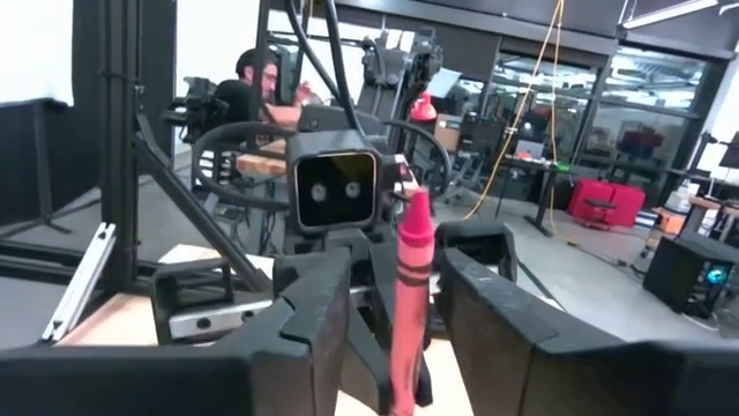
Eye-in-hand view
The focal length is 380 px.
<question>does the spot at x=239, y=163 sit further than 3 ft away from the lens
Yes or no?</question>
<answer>Yes</answer>
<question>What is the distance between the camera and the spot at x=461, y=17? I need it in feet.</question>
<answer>13.7 ft</answer>
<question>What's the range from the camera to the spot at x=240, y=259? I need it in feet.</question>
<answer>1.8 ft</answer>
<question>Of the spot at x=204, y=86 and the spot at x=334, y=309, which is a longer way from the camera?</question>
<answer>The spot at x=204, y=86</answer>
